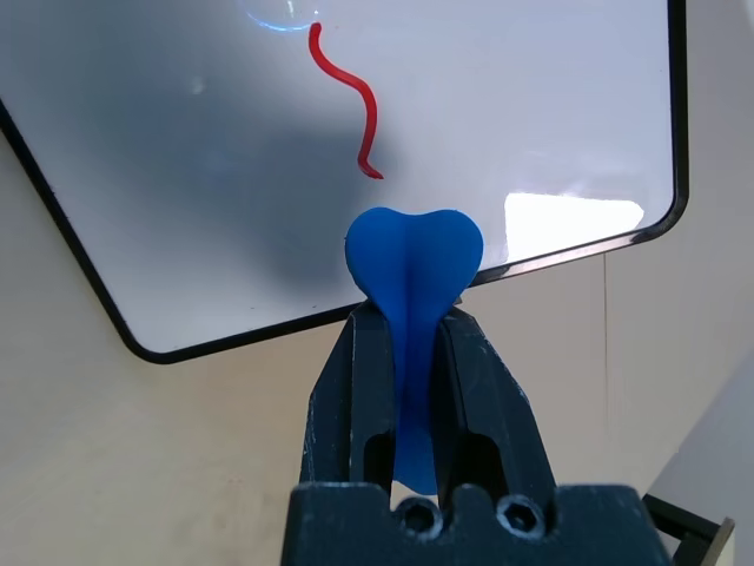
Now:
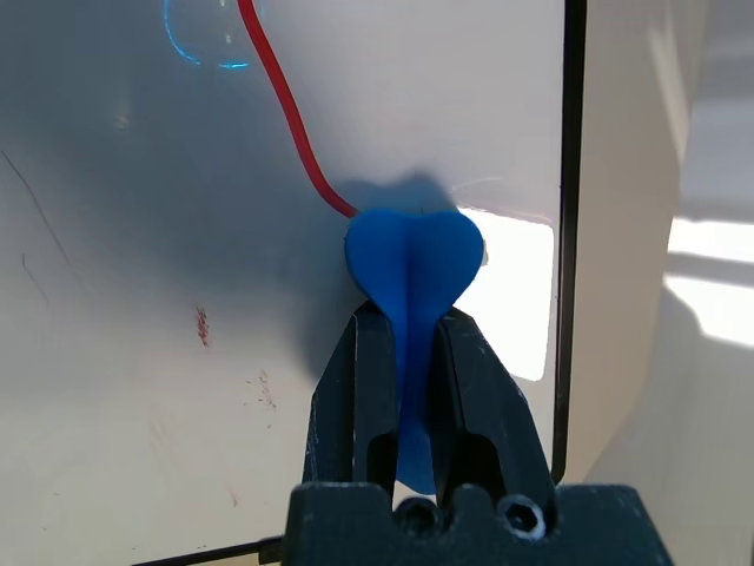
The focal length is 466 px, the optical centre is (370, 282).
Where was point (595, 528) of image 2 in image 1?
on the gripper
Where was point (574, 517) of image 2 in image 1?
on the gripper
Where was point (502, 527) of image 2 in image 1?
on the gripper
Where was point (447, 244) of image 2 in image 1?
moved
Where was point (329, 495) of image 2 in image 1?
on the gripper
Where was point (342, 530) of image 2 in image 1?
on the gripper
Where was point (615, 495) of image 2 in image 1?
on the gripper
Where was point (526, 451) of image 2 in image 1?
on the gripper
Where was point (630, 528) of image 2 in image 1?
on the gripper
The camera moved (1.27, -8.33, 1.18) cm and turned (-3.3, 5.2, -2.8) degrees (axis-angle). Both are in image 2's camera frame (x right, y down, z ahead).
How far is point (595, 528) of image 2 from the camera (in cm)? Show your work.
In image 1: it moves with the camera, so can't triangulate
Depth: about 6.0 cm
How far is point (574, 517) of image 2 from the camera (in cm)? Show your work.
In image 1: it moves with the camera, so can't triangulate
Depth: about 6.1 cm
